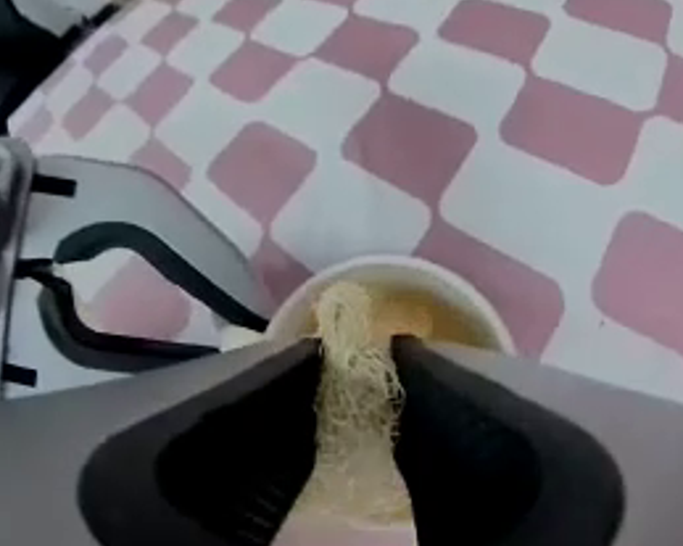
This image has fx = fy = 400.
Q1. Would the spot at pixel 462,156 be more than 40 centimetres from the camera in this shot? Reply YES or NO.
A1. NO

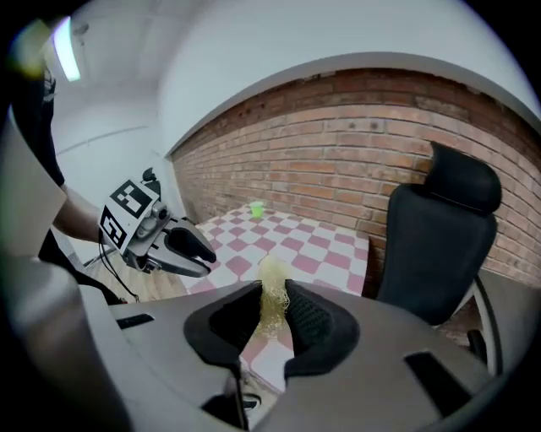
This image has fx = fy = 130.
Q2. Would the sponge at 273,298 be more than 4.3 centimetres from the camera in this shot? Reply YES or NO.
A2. YES

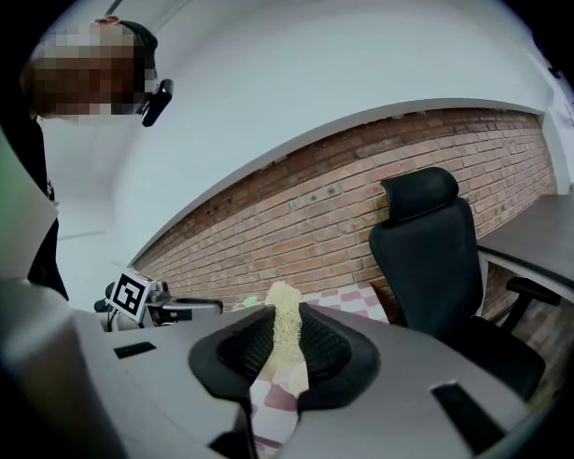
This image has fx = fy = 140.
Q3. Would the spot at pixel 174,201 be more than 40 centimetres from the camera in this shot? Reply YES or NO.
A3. YES

